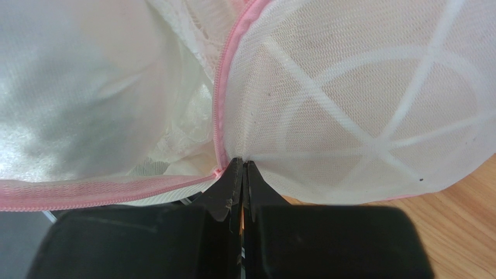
> Robot, how far are your fingertips from the laundry bag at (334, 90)? (Unit: mm)
67 millimetres
